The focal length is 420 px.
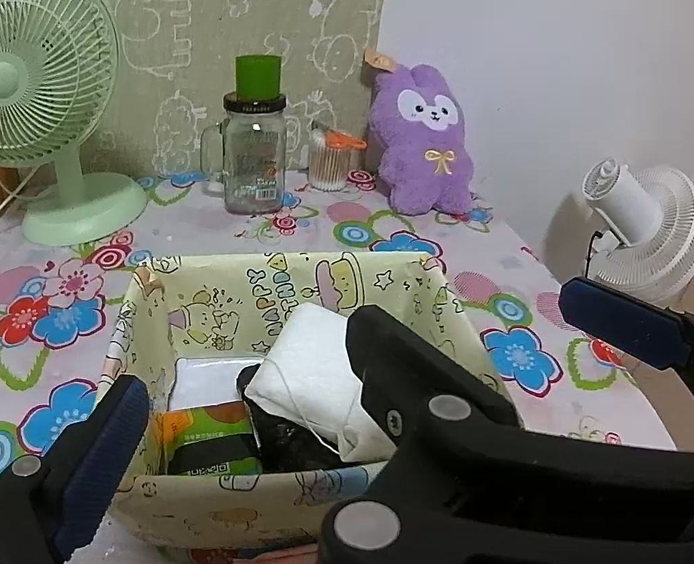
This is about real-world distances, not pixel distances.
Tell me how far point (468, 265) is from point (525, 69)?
40.7 cm

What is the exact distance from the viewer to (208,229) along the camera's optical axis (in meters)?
0.460

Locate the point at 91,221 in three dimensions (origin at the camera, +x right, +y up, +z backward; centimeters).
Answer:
(-29.3, 6.9, -41.7)

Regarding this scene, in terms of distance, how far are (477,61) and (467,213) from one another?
0.256m

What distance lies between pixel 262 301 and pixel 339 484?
14.8 cm

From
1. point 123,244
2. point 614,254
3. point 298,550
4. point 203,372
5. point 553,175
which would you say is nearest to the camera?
point 298,550

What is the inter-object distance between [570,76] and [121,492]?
846mm

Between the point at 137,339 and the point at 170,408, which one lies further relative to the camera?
the point at 170,408

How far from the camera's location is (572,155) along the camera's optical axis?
73.7cm

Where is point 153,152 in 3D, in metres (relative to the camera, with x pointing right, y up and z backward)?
(-0.281, 0.191, -0.547)

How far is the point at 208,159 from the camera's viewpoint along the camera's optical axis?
577 mm

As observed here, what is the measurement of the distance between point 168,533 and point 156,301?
0.471 feet

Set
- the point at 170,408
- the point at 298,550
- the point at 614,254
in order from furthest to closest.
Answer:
the point at 614,254
the point at 170,408
the point at 298,550

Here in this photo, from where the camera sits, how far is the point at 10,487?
56 mm

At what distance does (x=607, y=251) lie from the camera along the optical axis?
0.687 meters

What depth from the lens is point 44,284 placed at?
1.137 feet

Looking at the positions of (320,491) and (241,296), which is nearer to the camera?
(320,491)

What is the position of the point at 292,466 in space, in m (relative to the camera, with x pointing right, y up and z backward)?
(-0.027, -0.099, -0.209)

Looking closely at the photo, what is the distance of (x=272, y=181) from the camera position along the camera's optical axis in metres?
0.473

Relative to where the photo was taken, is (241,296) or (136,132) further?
(136,132)

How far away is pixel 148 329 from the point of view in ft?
0.753

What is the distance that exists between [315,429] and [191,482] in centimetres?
8.6

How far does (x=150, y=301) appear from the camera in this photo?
23.7cm
